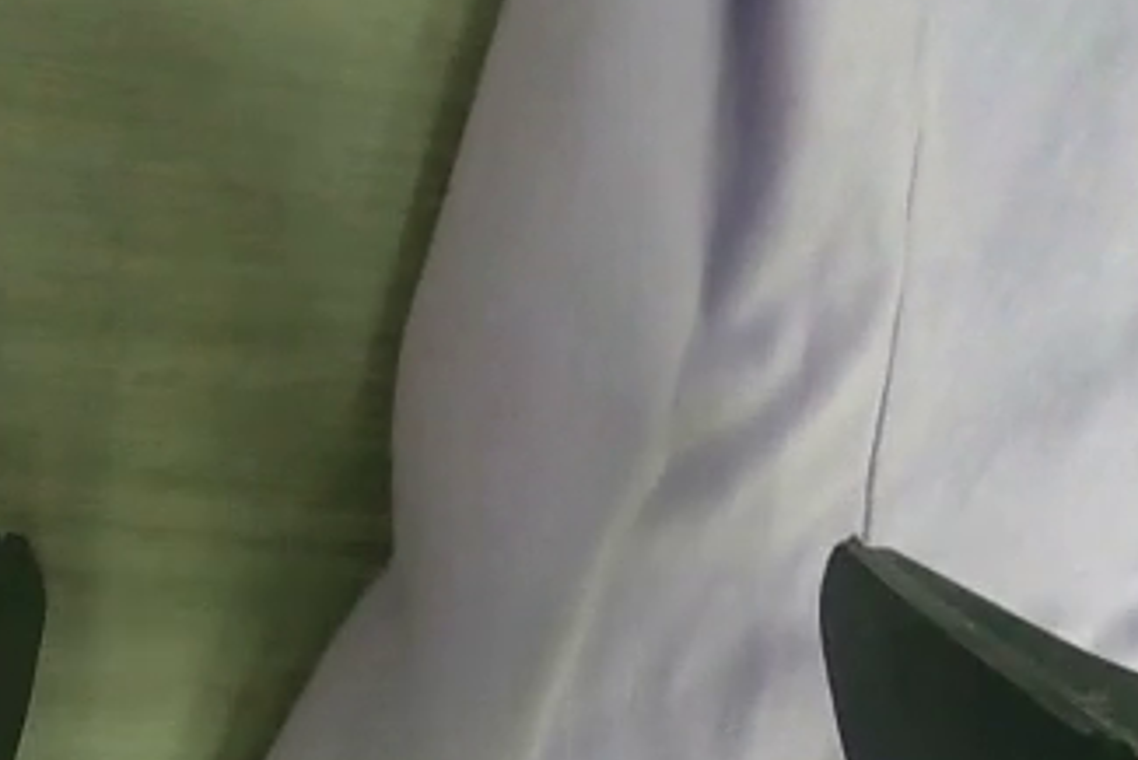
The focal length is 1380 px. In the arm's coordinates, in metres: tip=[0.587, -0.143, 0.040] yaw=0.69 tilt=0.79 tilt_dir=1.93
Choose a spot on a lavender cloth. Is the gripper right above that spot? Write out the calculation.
Lavender cloth: pixel (1020, 148)
Going straight down, the gripper lands at: (381, 530)
Error right in the image ≈ 0.087 m
Error up in the image ≈ 0.046 m
Image right, in the arm's axes = (cos(yaw), sin(yaw)) = (cos(0.69), sin(0.69)) = (0.771, 0.637)
Image up, in the arm's axes = (-sin(yaw), cos(yaw)) = (-0.637, 0.771)
Move = error right · image right + error up · image up = 0.087 · (0.771, 0.637) + 0.046 · (-0.637, 0.771) = (0.038, 0.091) m
New position = tip + move = (0.587, -0.143) + (0.038, 0.091) = (0.625, -0.052) m
Distance to move = √(0.038² + 0.091²) = 0.099 m
Lined up (within 0.02 m)? 0.099 ≥ 0.02, so no
